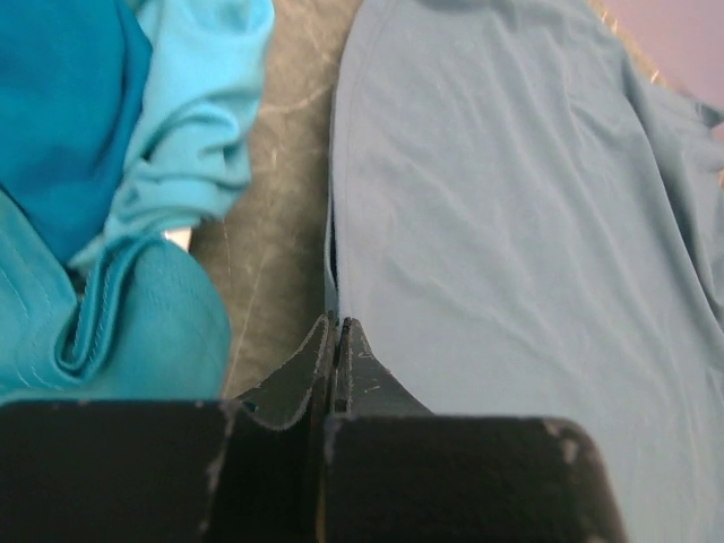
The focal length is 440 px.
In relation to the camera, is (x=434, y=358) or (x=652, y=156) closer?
(x=434, y=358)

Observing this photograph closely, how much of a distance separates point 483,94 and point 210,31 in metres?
0.273

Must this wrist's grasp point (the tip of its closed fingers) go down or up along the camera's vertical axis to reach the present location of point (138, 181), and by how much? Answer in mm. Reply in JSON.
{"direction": "up", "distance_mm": 48}

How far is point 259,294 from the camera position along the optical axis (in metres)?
0.249

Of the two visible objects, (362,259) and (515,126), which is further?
(515,126)

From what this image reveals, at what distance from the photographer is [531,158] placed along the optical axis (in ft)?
1.273

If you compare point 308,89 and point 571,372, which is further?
point 571,372

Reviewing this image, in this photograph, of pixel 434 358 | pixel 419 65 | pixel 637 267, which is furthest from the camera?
pixel 637 267

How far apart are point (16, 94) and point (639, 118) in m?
0.577

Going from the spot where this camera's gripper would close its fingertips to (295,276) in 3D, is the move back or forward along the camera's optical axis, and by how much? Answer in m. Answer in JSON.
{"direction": "forward", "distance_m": 0.112}

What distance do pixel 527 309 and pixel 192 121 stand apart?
29.8 cm

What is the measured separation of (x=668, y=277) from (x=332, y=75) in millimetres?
433

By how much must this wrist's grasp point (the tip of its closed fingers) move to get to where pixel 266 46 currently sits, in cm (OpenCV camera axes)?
(-2.9, -10.3, 1.6)

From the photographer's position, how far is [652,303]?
465 mm

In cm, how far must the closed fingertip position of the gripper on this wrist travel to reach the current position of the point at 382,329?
13.9

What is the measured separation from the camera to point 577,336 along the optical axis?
39.1 centimetres

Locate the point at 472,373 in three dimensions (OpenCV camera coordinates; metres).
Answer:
(0.082, 0.072, 0.322)

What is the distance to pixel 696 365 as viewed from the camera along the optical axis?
499 millimetres

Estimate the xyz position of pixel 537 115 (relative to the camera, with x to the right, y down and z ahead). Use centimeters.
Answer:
(16.2, -14.4, 40.1)

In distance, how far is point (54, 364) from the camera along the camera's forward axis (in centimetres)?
13.5

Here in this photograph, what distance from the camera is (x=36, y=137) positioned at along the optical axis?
13.7 centimetres

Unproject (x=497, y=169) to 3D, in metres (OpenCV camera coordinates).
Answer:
(0.113, -0.087, 0.363)

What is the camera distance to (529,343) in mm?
357

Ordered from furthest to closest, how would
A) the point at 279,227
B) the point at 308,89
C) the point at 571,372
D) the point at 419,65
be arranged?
the point at 571,372, the point at 419,65, the point at 308,89, the point at 279,227

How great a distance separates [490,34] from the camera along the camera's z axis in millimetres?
380

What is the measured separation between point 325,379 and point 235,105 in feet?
0.361

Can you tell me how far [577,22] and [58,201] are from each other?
506 mm
